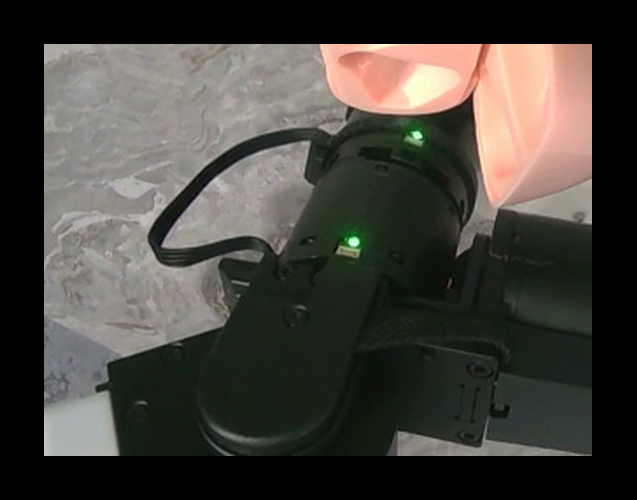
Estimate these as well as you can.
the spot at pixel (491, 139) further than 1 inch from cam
yes
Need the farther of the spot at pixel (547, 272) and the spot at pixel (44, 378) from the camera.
the spot at pixel (44, 378)
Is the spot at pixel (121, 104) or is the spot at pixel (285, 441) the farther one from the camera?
the spot at pixel (121, 104)
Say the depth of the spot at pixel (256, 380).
~6.4 inches
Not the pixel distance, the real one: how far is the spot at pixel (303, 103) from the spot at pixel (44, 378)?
~18.2 inches
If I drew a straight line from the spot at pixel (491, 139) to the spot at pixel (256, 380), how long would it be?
~3.9 inches
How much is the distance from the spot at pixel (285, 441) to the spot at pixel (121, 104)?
~14.0 inches
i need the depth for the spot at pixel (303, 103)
~16.6 inches
